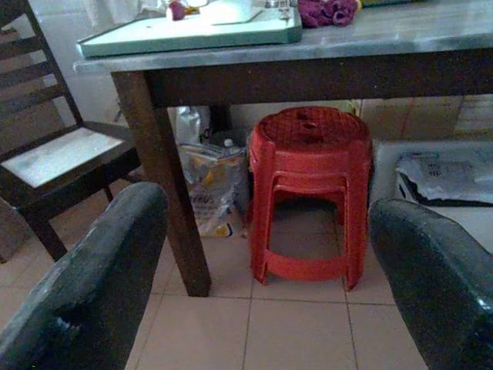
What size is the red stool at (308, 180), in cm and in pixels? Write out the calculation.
Actual size ≈ 48.2 cm
Edges: (302, 280), (313, 107)
Size in the image = √((313 - 302)² + (280 - 107)²) = 173 px
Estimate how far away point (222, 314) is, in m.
0.908
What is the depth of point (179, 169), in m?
0.708
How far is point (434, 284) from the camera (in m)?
0.070
